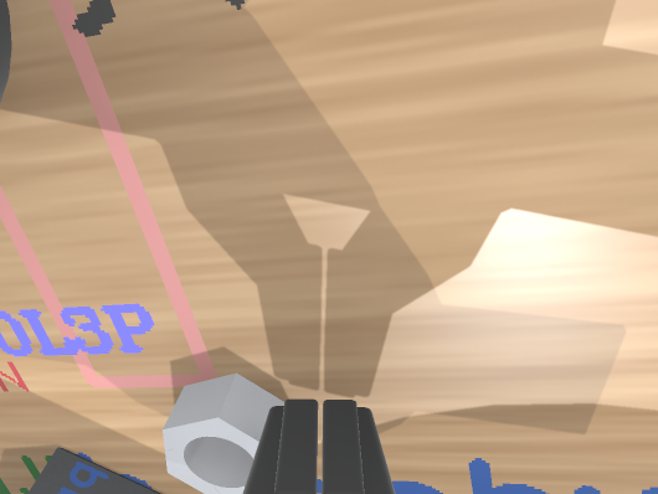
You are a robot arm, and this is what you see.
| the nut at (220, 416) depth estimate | 10.7 cm |
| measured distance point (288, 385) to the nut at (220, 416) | 1.3 cm |
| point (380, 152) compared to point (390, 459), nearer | Point (380, 152) |
